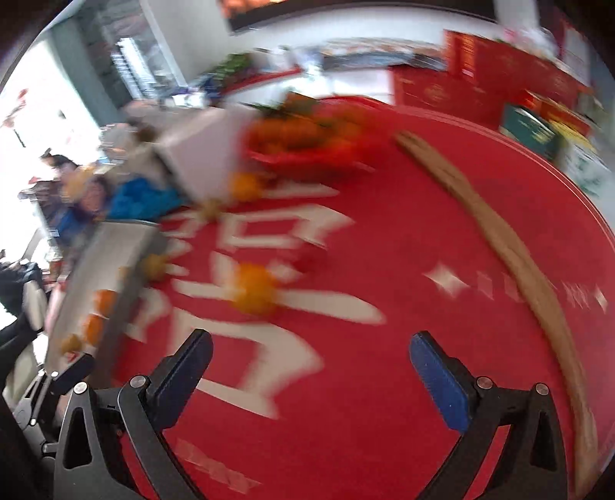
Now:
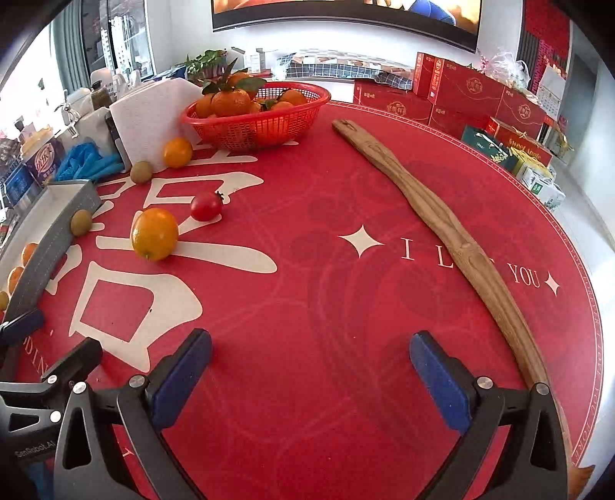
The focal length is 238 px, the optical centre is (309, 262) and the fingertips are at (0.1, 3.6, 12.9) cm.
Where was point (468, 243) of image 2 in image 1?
[531, 270]
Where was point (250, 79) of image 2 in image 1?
[303, 100]
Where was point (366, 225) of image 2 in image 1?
[449, 262]
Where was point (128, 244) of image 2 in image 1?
[219, 292]
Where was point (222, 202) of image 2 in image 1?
[309, 244]
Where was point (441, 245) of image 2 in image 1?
[510, 276]
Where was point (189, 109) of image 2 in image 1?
[248, 140]
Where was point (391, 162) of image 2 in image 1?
[459, 185]
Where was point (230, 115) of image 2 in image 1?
[300, 150]
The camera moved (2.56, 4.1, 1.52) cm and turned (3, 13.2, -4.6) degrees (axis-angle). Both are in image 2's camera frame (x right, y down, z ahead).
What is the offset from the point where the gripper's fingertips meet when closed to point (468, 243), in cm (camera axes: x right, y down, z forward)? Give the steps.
In image 1: (531, 270)
Lens distortion: too large to triangulate
Depth ≈ 13.9 cm
Right of the camera ≈ 11.1 cm
Down from the camera ≈ -1.3 cm
From the fingertips = (right, down, depth) - fingertips = (11.1, -1.3, 13.9) - (0.1, 3.6, 12.9) = (11.0, -4.9, 1.0) cm
Between the fingers? no
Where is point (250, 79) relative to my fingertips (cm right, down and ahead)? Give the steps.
In image 1: (303, 100)
Lens distortion: too large to triangulate
Depth ≈ 19.6 cm
Right of the camera ≈ -6.4 cm
Down from the camera ≈ -19.9 cm
From the fingertips = (right, down, depth) - fingertips = (-6.4, -19.9, 19.6) - (0.1, 3.6, 12.9) = (-6.5, -23.5, 6.7) cm
Between the fingers? no
